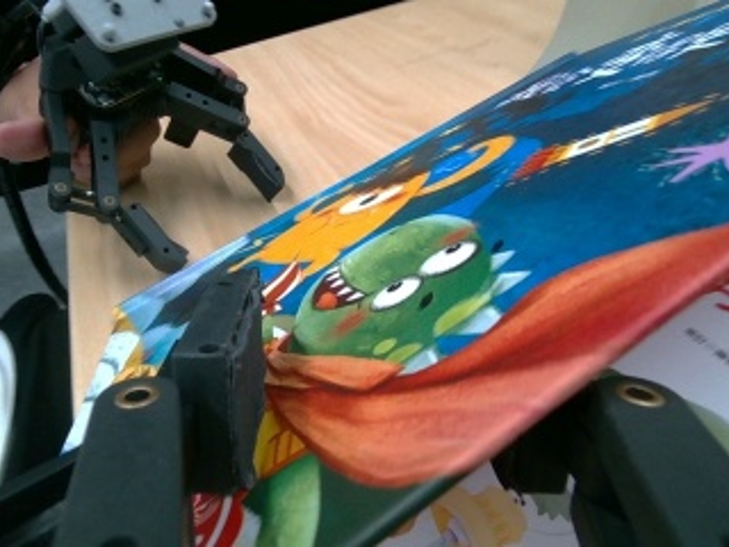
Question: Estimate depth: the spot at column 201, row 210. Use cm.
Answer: Close to 30.2 centimetres.

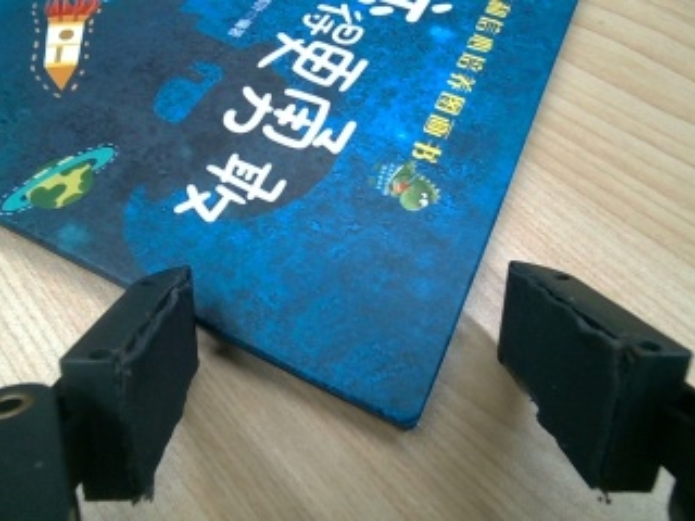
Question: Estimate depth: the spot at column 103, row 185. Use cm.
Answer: Close to 10.6 centimetres.

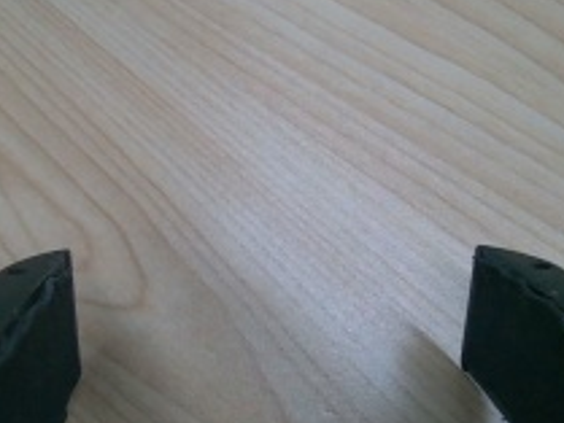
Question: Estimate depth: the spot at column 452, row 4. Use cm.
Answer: Close to 16.8 centimetres.

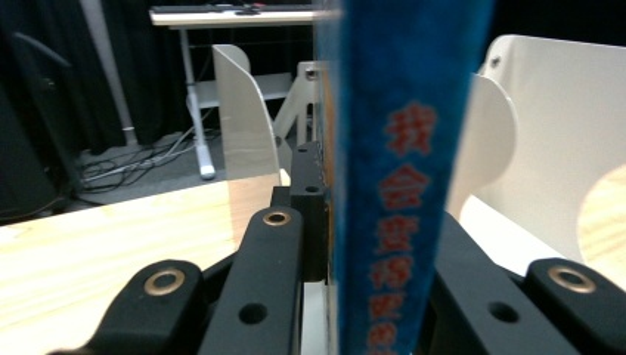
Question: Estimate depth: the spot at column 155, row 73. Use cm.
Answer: Close to 178.1 centimetres.

